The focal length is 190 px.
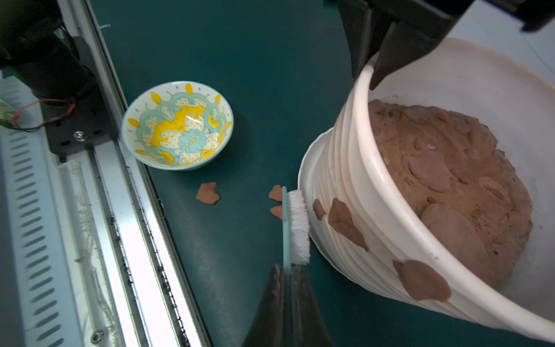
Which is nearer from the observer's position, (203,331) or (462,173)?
(462,173)

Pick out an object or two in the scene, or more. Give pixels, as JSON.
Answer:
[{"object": "brush", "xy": [297, 224]}]

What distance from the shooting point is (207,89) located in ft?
0.903

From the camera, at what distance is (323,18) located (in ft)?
1.565

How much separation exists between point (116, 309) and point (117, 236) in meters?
0.074

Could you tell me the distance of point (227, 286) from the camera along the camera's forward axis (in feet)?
0.750

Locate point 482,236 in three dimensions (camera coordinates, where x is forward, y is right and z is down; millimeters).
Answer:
(166, 173, 53)

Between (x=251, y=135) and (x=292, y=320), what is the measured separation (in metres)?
0.276

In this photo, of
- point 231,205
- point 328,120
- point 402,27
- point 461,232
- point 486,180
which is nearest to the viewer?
point 402,27

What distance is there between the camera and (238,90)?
13.77 inches

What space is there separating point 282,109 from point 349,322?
302 millimetres

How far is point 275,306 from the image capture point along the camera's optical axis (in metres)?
0.070

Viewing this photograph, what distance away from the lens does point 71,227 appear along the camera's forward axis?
0.229 m

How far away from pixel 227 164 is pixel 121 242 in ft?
0.507

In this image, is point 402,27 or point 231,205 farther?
point 231,205

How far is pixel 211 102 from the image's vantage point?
282 mm

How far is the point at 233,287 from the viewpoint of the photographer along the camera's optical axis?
0.751 ft

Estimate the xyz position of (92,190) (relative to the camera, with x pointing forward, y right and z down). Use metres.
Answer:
(0.250, -0.242, 0.024)
